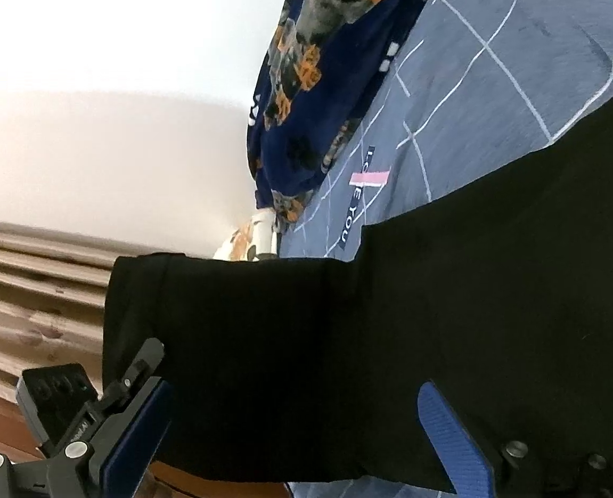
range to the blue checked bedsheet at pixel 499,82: 193 millimetres
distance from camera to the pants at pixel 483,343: 159 millimetres
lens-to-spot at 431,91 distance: 285 millimetres
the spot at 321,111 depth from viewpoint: 478 millimetres
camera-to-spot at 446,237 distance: 212 millimetres
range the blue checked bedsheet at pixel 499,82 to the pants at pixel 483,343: 189 millimetres
